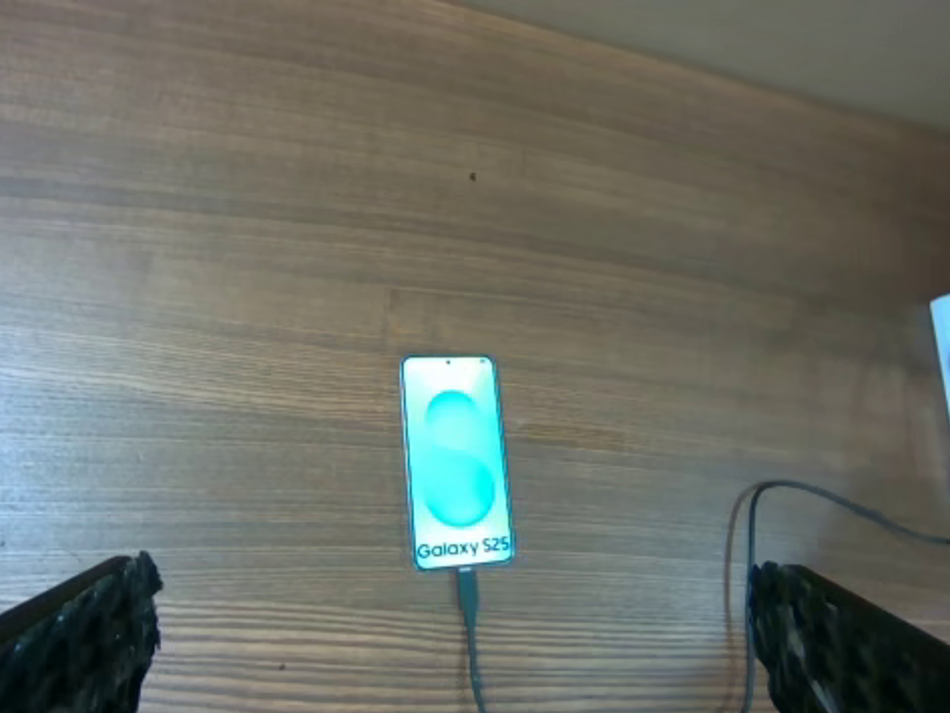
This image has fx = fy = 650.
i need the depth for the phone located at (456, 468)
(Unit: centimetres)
The camera is 45.0 cm from the phone located at (456, 468).
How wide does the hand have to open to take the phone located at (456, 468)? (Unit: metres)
roughly 0.070 m
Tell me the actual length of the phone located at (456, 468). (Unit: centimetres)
Roughly 14.2 cm.
